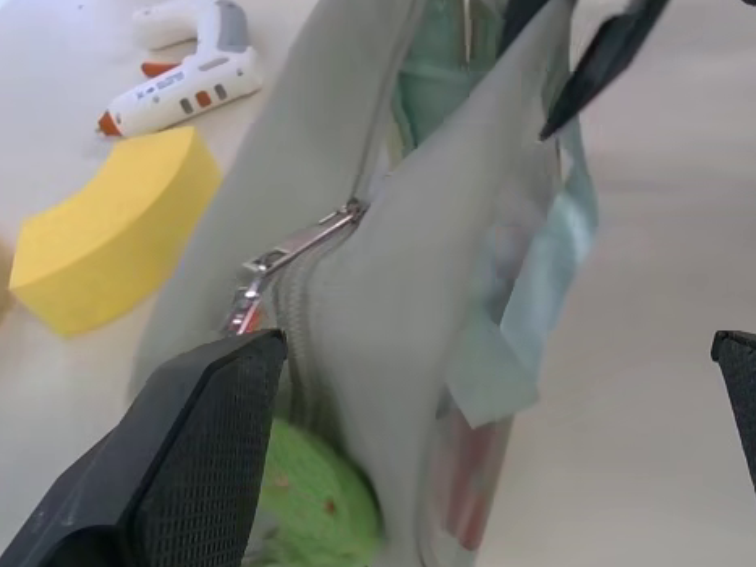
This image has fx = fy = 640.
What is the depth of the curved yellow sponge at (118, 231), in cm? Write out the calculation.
True span ≈ 12.9 cm
Opposite edges: (28, 308), (212, 154)
Span in the image = √((212 - 28)² + (308 - 154)²) = 240 px
Distance from the camera = focal length · true span / span in the image = 640 · 12.9 / 240 = 34.4 cm
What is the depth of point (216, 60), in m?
0.430
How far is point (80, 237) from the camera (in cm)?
32.5
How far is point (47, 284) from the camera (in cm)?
31.7
